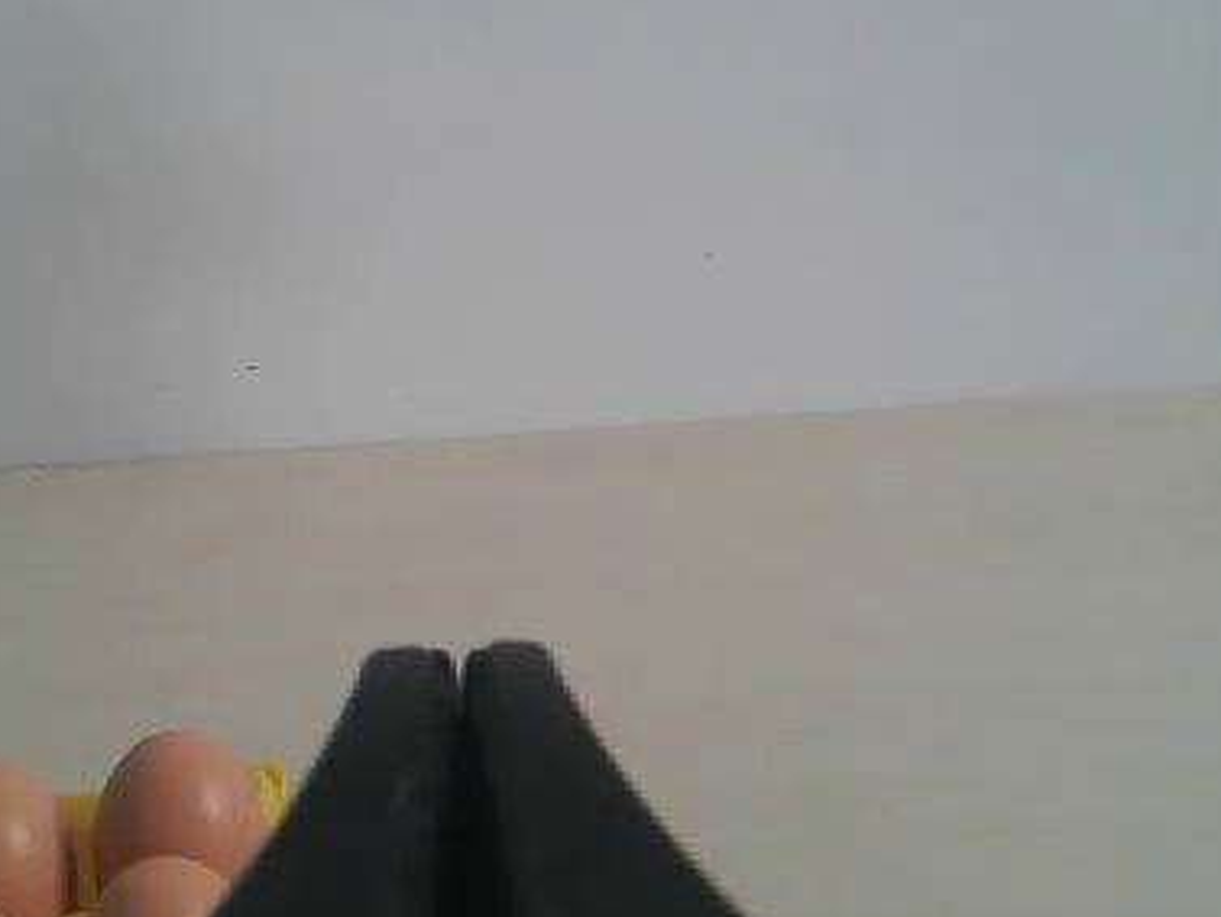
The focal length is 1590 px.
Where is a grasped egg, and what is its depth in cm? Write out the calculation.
Position in the image: (176, 795)
Edge pixels: (99, 808), (257, 800)
Size in the image = sqrt((257 - 99)**2 + (808 - 800)**2) = 158 px
True size ~ 3.7 cm
Distance from the camera = focal length * true size / size in the image = 1590 * 3.7 / 158 = 37.2 cm
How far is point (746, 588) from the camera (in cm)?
58.4
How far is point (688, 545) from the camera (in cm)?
61.9
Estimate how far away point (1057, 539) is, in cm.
60.1
